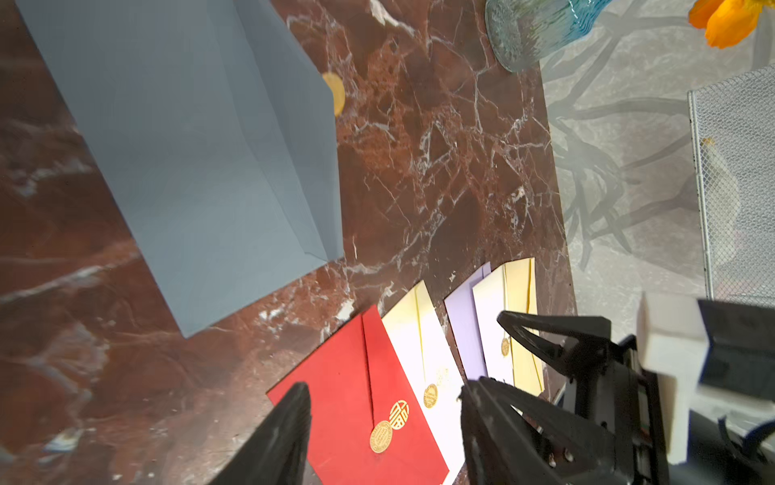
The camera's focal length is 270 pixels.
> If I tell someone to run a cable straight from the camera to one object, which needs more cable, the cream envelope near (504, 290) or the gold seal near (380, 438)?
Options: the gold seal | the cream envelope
the cream envelope
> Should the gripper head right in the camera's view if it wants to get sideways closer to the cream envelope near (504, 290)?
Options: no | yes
yes
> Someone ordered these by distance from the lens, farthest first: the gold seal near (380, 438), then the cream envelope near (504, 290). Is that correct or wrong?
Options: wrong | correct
wrong
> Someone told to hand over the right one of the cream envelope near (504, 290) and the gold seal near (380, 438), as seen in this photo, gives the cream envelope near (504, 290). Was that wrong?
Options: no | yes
no
